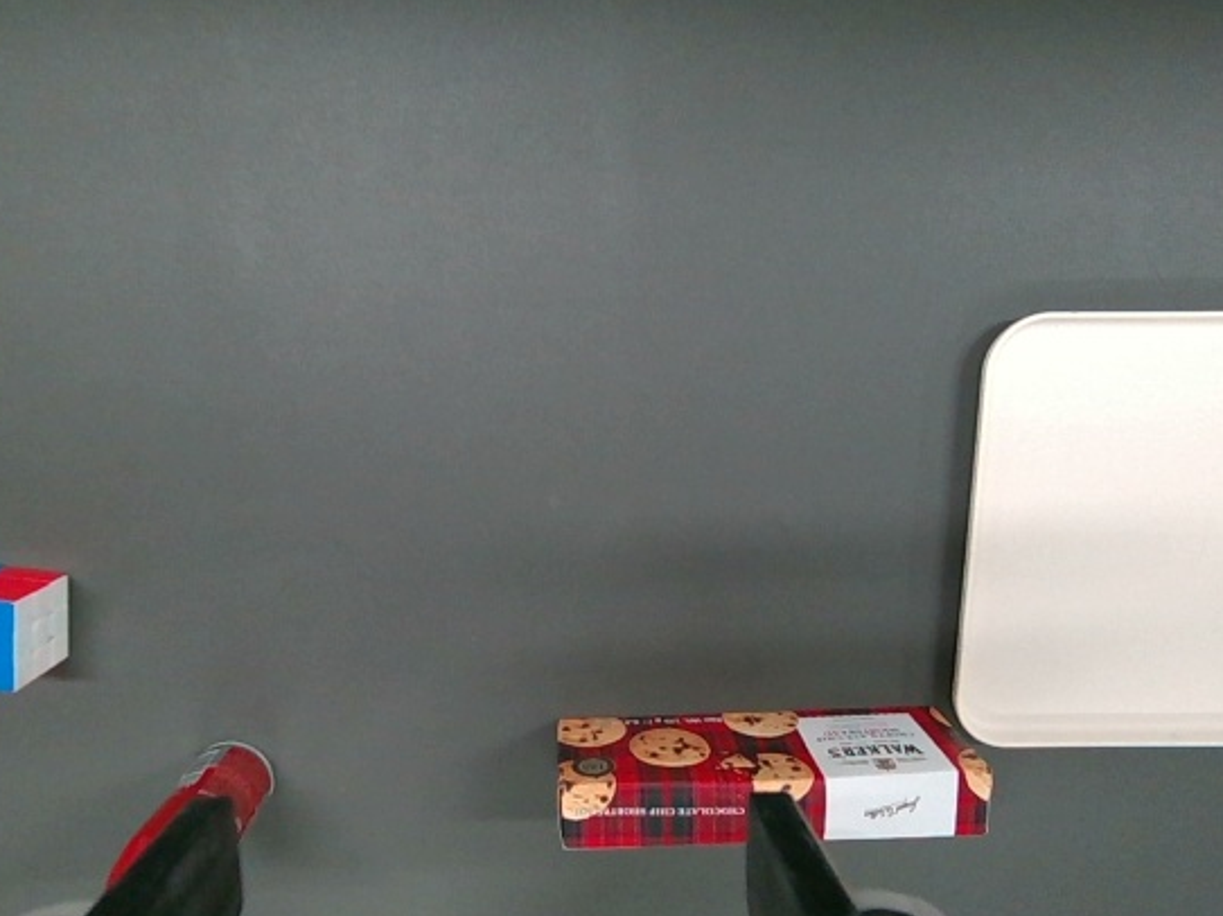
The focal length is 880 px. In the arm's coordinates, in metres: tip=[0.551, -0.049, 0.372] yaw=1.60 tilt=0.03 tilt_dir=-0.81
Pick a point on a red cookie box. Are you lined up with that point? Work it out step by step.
Red cookie box: at (872, 774)
Going straight down, the gripper lands at: (538, 493)
Error right in the picture ≈ 0.182 m
Error up in the picture ≈ -0.144 m
Picture right, in the arm's axes = (cos(yaw), sin(yaw)) = (cos(1.60), sin(1.60)) = (-0.029, 1.000)
Picture up, in the arm's axes = (-sin(yaw), cos(yaw)) = (-1.000, -0.029)
Move = error right * picture right + error up * picture up = 0.182 * (-0.029, 1.000) + (-0.144) * (-1.000, -0.029) = (0.139, 0.186) m
Goal = tip + move = (0.551, -0.049) + (0.139, 0.186) = (0.690, 0.137) m
Length of the move = sqrt(0.139^2 + 0.186^2) = 0.232 m
Lined up (within 0.02 m)? 0.232 >= 0.02, so no
